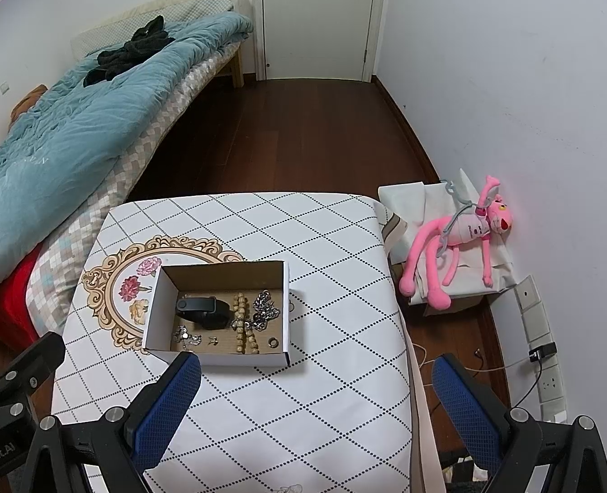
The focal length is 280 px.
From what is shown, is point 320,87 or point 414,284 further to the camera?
point 320,87

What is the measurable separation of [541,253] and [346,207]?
0.542 meters

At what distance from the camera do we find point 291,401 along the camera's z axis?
0.314 meters

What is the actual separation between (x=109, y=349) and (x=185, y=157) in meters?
1.231

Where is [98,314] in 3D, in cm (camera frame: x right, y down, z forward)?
(-35.6, 10.6, 37.7)

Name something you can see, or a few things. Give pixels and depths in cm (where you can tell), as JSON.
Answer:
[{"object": "beige bead strand", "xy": [241, 325]}, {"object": "small ring", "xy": [273, 342]}, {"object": "pink plush toy", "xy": [457, 239], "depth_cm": 74.3}, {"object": "open white cardboard box", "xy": [158, 311], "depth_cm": 33.0}, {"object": "black watch", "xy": [203, 311], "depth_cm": 33.6}, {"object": "silver chain", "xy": [185, 336]}]

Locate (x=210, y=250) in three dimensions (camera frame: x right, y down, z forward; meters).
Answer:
(-0.156, 0.004, 0.452)

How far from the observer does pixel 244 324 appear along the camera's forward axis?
1.196ft

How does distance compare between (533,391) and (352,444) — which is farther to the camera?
(533,391)

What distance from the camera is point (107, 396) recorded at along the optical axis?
29.8cm

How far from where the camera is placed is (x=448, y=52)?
84.6 centimetres

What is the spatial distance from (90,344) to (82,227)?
0.289m

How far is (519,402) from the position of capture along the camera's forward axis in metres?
0.529

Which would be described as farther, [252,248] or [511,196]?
[511,196]

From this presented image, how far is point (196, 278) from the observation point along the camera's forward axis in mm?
377

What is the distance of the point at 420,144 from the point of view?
1.314 m

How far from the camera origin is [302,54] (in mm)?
1843

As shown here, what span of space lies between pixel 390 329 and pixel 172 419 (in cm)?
34.8
